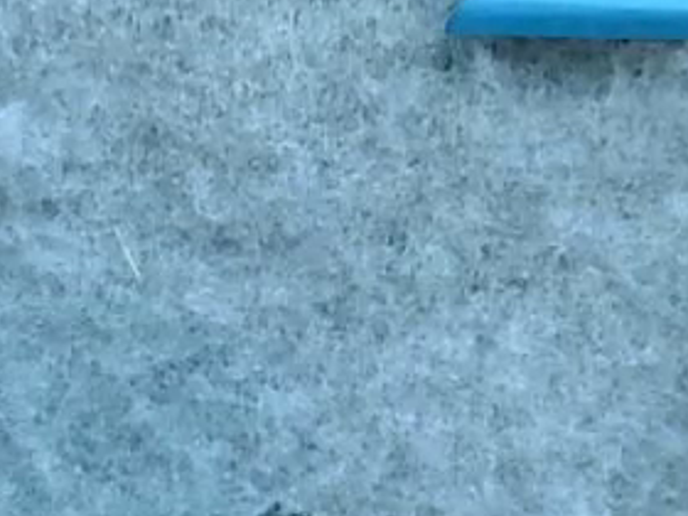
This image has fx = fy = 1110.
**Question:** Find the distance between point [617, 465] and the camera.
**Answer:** 13.2 cm

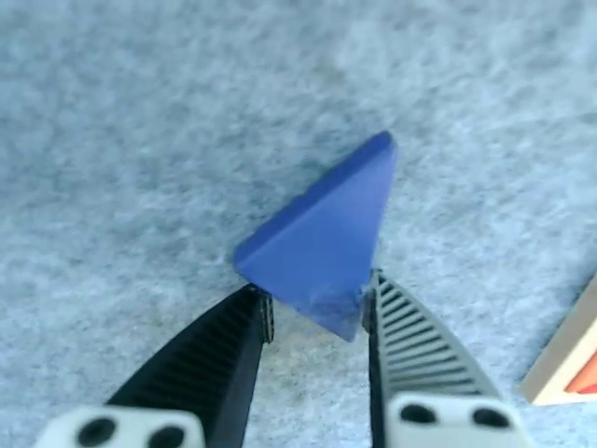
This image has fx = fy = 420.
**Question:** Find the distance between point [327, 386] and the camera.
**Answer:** 14.2 cm

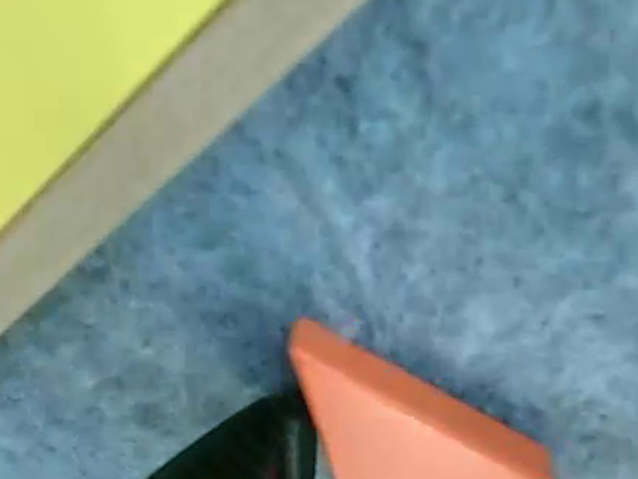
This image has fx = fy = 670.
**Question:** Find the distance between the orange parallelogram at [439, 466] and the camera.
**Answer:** 10.2 cm

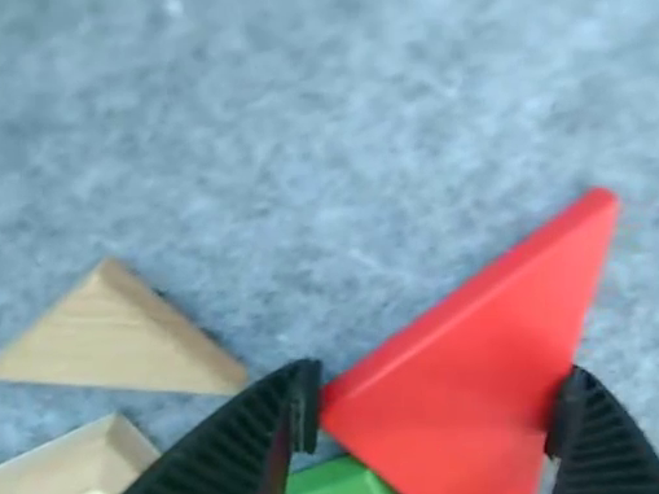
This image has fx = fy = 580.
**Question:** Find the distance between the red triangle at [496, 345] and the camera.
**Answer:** 10.2 cm

